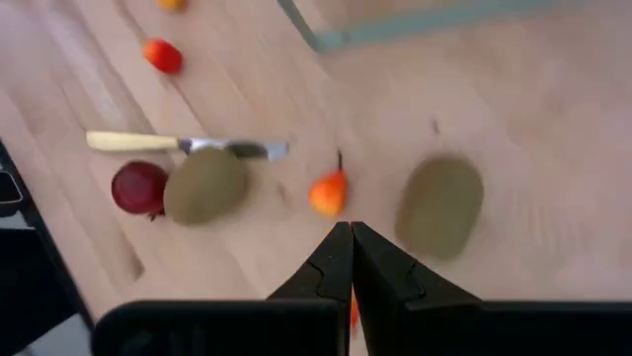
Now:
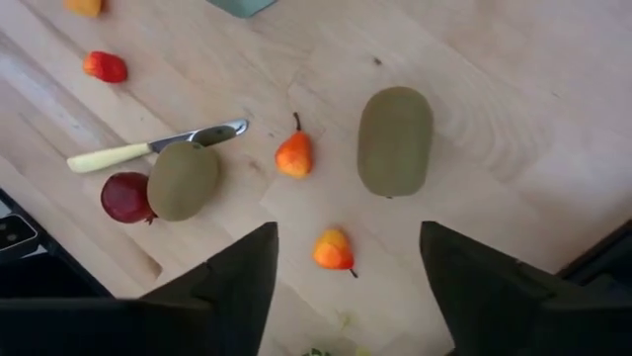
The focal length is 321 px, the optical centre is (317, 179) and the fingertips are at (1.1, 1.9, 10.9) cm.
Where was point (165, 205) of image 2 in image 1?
[180, 205]
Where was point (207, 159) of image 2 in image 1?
[237, 173]
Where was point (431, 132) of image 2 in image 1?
[479, 206]
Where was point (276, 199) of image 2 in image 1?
[295, 230]
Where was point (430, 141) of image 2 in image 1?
[477, 215]
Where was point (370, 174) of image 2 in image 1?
[411, 231]
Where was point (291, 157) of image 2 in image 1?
[327, 194]
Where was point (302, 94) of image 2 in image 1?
[352, 135]
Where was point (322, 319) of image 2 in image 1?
out of view
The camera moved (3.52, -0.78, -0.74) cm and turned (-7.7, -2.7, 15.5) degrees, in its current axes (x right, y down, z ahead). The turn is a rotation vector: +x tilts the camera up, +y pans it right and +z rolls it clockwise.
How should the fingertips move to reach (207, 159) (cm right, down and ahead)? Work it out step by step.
Same point in image 1: (237, 173)
Lens distortion: small
Corrected for the turn = (237, 173) rotated by (7.7, 2.7, -15.5) degrees = (248, 150)
Disparity in x = 248 - 207 = 41 px
Pixels from centre = 248 - 317 = -69 px
Depth = (focal length × move right - pixels from centre × move ahead) / disparity = (321 × 3.52 - (-69) × (-0.74)) / 41 = (1129.92 - 51.06) / 41 = 1078.86 / 41 = 26.3 cm
Right of the camera = (x - centre x) × depth / focal length = (207 - 317) × 26.3 / 321 = -9.0 cm
Down from the camera = (y - centre y) × depth / focal length = (159 - 179) × 26.3 / 321 = -1.6 cm
From the fingertips = (right, down, depth) - fingertips = (-9.0, -1.6, 26.3) - (1.1, 1.9, 10.9) = (-10.1, -3.5, 15.4) cm
Between the fingers? no
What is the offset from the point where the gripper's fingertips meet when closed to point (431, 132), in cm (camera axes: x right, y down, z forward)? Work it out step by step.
Same point in image 1: (479, 206)
Lens distortion: small
Corrected for the turn = (479, 206) rotated by (7.7, 2.7, -15.5) degrees = (495, 116)
Disparity in x = 495 - 431 = 64 px
Pixels from centre = 495 - 317 = 178 px
Depth = (focal length × move right - pixels from centre × move ahead) / disparity = (321 × 3.52 - 178 × (-0.74)) / 64 = (1129.92 - (-131.72)) / 64 = 1261.64 / 64 = 19.7 cm
Right of the camera = (x - centre x) × depth / focal length = (431 - 317) × 19.7 / 321 = 7.0 cm
Down from the camera = (y - centre y) × depth / focal length = (132 - 179) × 19.7 / 321 = -2.9 cm
From the fingertips = (right, down, depth) - fingertips = (7.0, -2.9, 19.7) - (1.1, 1.9, 10.9) = (5.9, -4.8, 8.8) cm
Between the fingers? no
